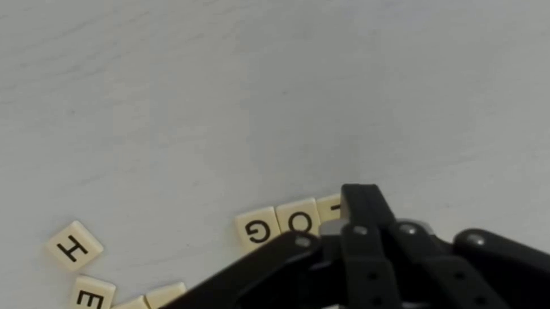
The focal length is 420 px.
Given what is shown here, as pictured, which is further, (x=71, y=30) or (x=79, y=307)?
(x=79, y=307)

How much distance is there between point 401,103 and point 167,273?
13.4 cm

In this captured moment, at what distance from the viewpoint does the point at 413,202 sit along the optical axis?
19.0cm

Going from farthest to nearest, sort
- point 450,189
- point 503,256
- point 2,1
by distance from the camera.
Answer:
point 450,189 > point 2,1 > point 503,256

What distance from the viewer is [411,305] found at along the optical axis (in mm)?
97

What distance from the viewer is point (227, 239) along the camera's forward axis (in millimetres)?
195

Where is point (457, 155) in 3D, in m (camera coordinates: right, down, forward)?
(0.082, 0.000, 0.183)

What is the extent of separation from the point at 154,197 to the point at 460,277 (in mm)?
135

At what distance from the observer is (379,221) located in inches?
5.30

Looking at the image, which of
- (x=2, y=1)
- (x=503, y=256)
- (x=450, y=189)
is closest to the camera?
(x=503, y=256)

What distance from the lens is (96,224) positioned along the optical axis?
0.193m

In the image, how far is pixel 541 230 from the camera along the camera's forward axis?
0.195 metres

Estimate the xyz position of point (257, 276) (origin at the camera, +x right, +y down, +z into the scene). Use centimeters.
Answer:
(-0.4, 3.1, 10.4)

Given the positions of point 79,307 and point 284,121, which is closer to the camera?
point 284,121

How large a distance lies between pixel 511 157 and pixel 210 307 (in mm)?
154

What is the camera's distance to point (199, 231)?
0.636 feet

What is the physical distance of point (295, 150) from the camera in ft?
0.597

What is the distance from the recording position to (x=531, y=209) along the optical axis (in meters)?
0.191

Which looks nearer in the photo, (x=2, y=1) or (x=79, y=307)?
(x=2, y=1)

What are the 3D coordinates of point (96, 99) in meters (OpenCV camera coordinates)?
(-0.074, -0.023, 0.175)

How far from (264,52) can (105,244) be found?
11.5cm

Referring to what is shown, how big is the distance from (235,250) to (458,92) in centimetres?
12.3

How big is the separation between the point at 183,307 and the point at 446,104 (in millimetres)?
136
